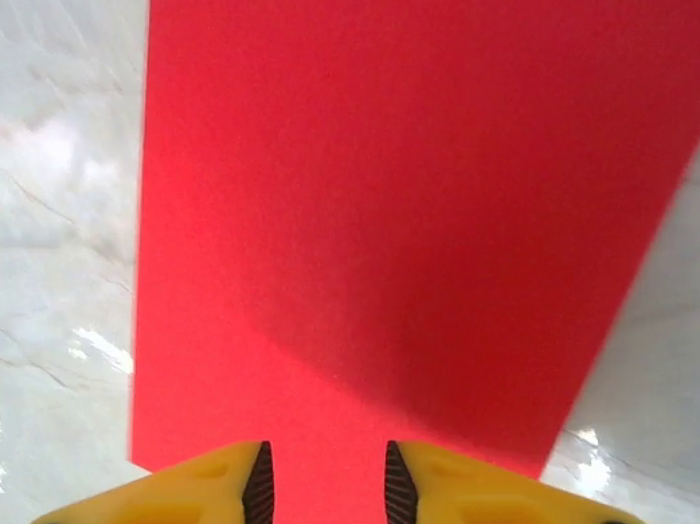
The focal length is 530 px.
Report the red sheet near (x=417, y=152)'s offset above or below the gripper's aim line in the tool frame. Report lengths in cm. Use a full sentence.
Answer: The up/down move of the end effector in its own frame that lines it up with the red sheet near (x=417, y=152) is 5.1 centimeters up.
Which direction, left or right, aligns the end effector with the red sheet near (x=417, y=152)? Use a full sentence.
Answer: For alignment with the red sheet, the direction of travel is right.
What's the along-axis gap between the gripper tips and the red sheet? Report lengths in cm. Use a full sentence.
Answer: Along the tool axis, the red sheet sits beyond the tool tip by 2.2 centimeters.
